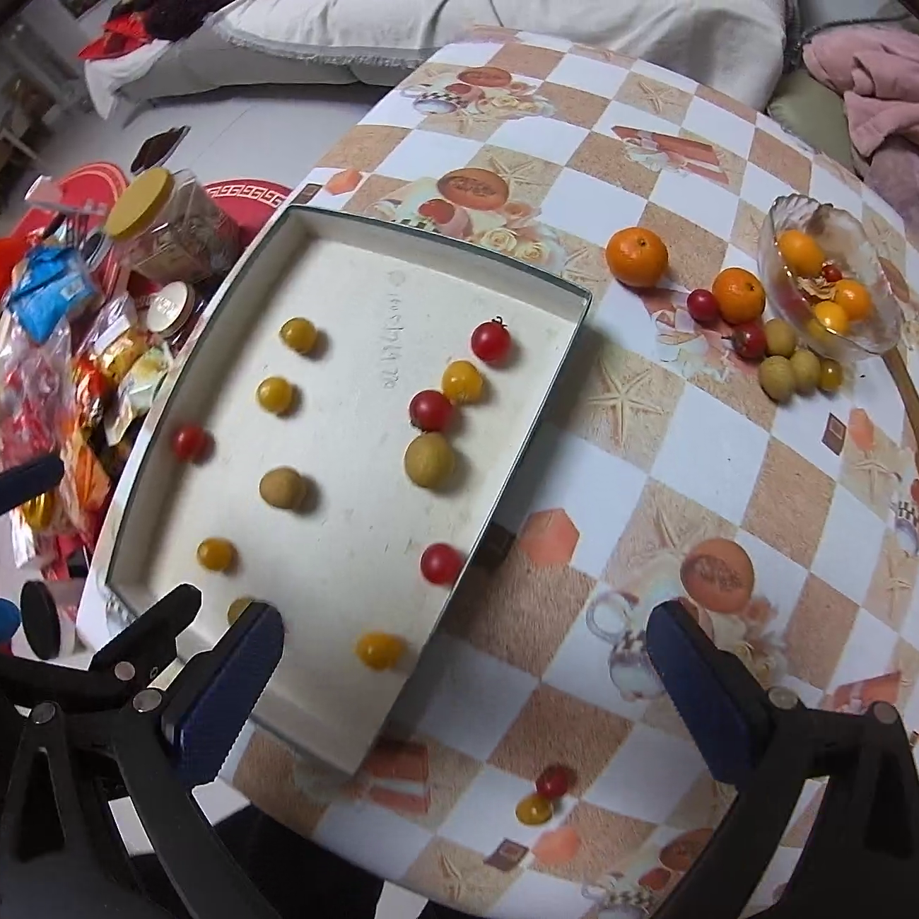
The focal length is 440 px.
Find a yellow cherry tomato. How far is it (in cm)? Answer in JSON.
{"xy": [460, 384], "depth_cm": 22.2}
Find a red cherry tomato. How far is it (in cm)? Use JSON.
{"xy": [492, 339], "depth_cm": 22.2}
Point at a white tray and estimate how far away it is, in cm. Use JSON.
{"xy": [397, 301], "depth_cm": 24.8}
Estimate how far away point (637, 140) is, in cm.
25.2
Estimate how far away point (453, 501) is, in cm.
23.2
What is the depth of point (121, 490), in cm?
26.1
